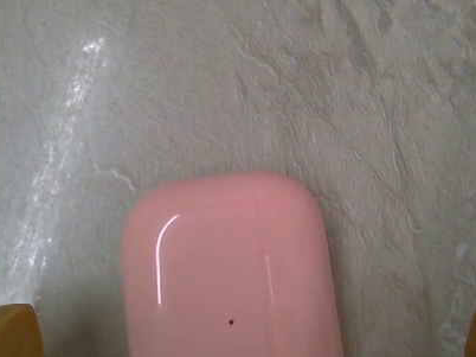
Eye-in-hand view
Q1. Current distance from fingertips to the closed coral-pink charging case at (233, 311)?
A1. 5 millimeters

